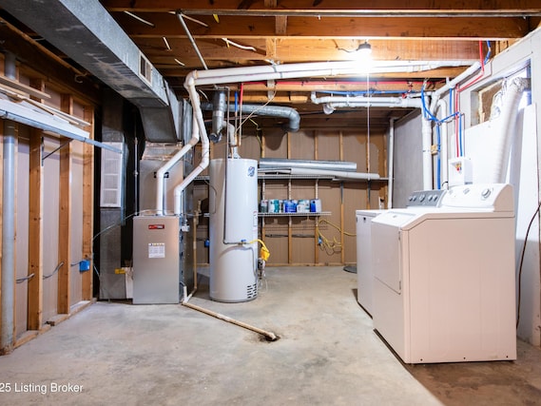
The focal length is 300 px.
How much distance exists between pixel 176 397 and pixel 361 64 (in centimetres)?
297

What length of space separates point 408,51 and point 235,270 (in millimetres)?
2719

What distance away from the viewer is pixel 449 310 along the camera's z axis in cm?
188

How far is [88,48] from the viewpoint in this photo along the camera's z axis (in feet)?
6.62

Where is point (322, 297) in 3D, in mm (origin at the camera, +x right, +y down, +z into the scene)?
(585, 1047, 3365)

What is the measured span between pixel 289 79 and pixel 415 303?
267 centimetres

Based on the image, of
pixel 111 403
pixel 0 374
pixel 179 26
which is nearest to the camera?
pixel 111 403

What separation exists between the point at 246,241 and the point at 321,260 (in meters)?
2.10

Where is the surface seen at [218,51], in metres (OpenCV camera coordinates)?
(-0.47, -1.36, 2.75)

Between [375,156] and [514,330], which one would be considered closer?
[514,330]

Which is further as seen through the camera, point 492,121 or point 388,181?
point 388,181

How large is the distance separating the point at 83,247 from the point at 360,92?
3570 millimetres

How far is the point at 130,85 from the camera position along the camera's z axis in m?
2.63

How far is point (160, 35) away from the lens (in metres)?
2.40

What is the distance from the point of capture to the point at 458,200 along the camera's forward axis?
2.15 metres

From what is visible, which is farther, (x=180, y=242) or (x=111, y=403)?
(x=180, y=242)

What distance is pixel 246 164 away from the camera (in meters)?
3.39

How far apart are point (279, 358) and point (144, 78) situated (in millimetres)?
2429

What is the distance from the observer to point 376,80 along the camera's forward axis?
344 centimetres

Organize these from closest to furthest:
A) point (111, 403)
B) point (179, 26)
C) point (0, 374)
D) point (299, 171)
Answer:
point (111, 403) → point (0, 374) → point (179, 26) → point (299, 171)

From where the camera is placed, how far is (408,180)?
428 centimetres

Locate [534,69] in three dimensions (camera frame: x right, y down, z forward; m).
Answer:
(1.91, -0.96, 2.13)

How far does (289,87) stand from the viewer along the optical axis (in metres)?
3.45
